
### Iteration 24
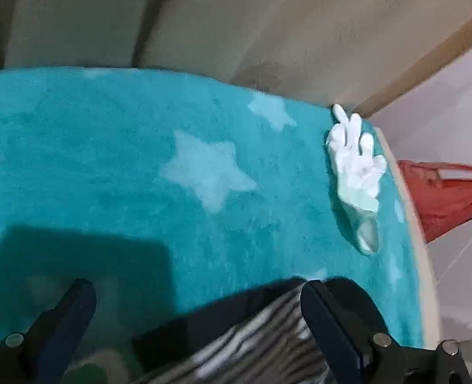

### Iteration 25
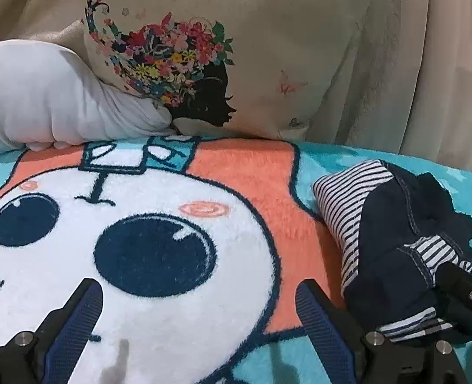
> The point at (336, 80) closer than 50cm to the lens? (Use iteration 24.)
Yes.
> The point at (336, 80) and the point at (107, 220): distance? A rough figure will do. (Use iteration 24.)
30cm.
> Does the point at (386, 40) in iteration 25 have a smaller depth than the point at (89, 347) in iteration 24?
No.
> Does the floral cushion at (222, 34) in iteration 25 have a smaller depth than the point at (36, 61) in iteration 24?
No.
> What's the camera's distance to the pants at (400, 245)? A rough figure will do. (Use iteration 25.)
16cm.
